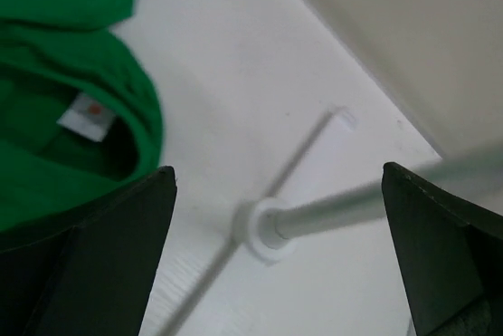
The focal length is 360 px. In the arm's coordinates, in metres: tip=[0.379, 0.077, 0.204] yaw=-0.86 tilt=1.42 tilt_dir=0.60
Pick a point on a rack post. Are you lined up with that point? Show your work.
Rack post: at (362, 201)
Spot straight below the gripper: (150, 245)
Offset right in the image ≈ 0.085 m
Offset up in the image ≈ 0.011 m
Image right, in the arm's axes = (cos(yaw), sin(yaw)) = (cos(-0.86), sin(-0.86)) = (0.652, -0.758)
Image up, in the arm's axes = (-sin(yaw), cos(yaw)) = (0.758, 0.652)
Move = offset right * image right + offset up * image up = 0.085 * (0.652, -0.758) + 0.011 * (0.758, 0.652) = (0.064, -0.057) m
Target = tip + move = (0.379, 0.077) + (0.064, -0.057) = (0.443, 0.020) m
Distance to move = sqrt(0.064^2 + (-0.057)^2) = 0.086 m
Lined up (within 0.02 m)? 0.086 >= 0.02, so no
